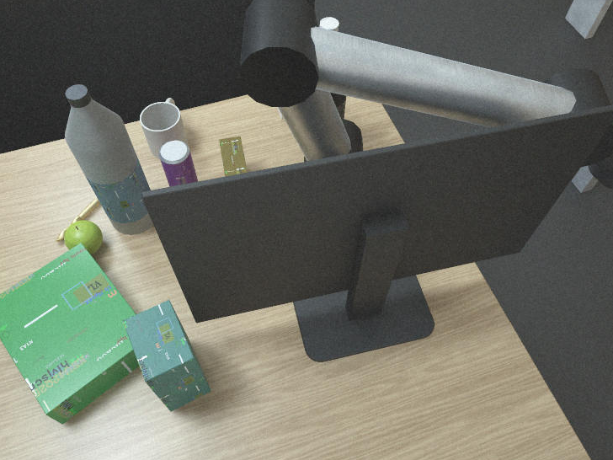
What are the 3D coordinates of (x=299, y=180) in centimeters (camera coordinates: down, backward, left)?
(-5.3, -56.8, 0.8)

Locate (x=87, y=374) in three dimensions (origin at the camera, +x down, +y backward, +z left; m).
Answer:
(0.211, -0.778, 0.321)

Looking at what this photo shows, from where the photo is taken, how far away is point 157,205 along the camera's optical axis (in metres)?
0.546

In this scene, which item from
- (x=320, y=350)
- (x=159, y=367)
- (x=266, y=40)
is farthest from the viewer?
(x=320, y=350)

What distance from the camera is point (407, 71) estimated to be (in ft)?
2.250

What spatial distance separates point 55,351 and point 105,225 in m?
0.270

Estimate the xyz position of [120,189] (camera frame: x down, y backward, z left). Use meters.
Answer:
(-0.065, -0.865, 0.303)

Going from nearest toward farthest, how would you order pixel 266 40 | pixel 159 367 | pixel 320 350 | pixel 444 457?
pixel 266 40 → pixel 159 367 → pixel 444 457 → pixel 320 350

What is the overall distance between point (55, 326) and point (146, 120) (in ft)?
1.435

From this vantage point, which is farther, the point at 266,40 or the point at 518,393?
the point at 518,393

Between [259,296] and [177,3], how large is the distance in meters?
0.872

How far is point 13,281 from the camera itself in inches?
36.39

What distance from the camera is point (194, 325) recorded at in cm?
88.6

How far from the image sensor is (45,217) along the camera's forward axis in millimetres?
994

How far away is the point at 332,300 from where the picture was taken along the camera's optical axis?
0.902 meters

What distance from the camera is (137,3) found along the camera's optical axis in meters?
1.268

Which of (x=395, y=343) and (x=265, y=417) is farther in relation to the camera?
(x=395, y=343)

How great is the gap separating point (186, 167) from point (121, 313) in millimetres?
269

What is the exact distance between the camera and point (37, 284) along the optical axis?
85.3 cm

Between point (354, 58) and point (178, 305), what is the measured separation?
1.644ft

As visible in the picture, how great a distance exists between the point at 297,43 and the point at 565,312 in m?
1.681

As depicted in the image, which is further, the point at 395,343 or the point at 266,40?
the point at 395,343

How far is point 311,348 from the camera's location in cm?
85.8
